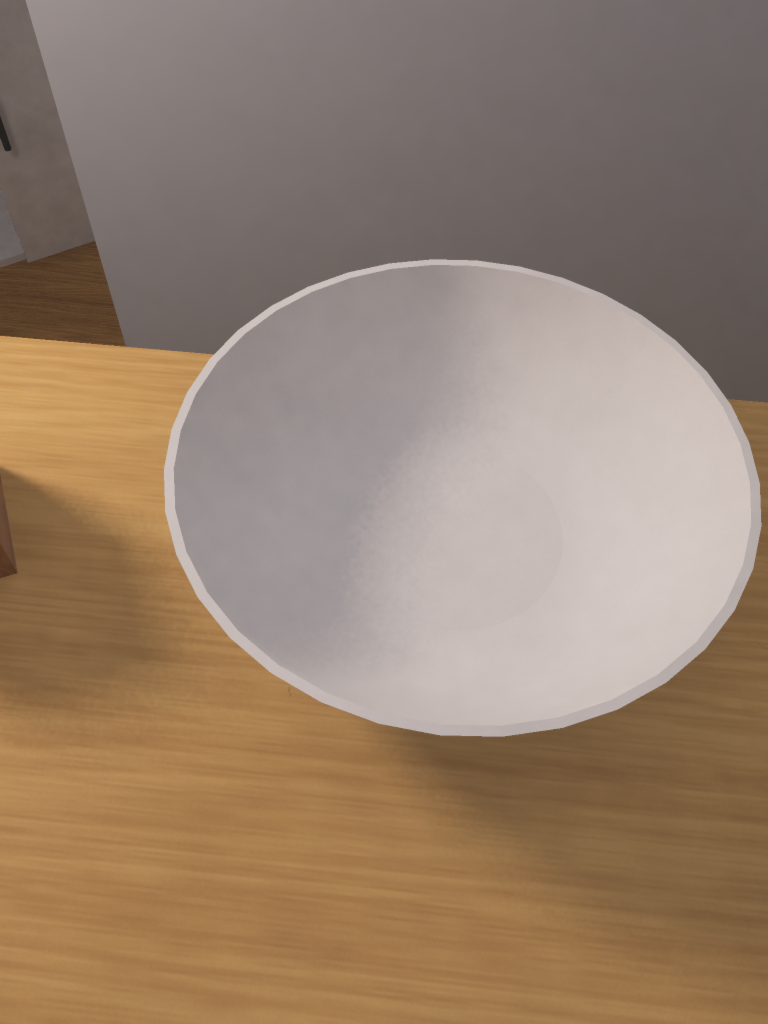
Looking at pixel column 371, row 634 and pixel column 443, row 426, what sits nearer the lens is pixel column 371, row 634.
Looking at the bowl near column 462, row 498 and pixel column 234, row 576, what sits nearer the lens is pixel column 234, row 576.
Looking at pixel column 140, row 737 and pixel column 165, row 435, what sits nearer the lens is pixel column 140, row 737.
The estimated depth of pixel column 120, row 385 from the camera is 0.378 meters.
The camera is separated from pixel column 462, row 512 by 0.340 meters.
